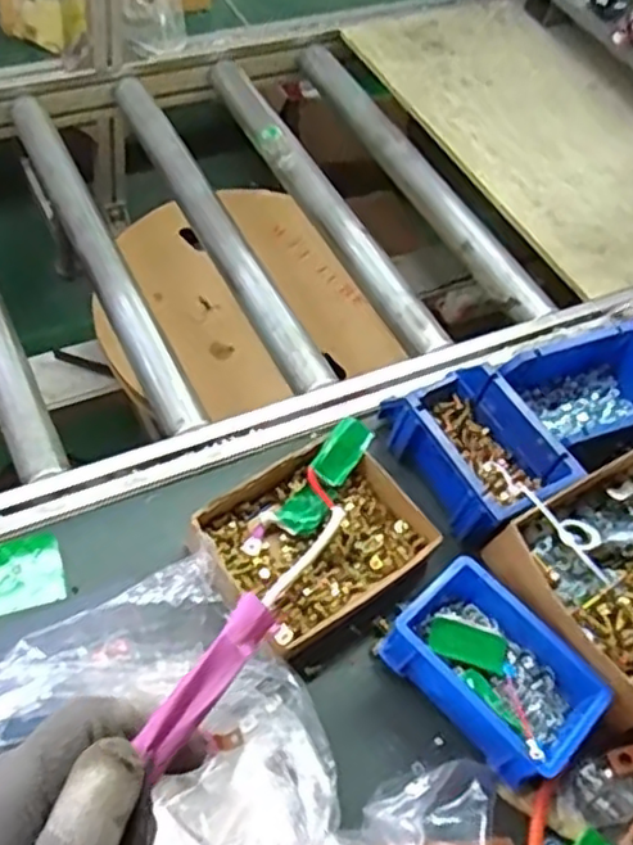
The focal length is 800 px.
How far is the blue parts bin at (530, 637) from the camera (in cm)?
62.0
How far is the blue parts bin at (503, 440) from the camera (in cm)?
73.0
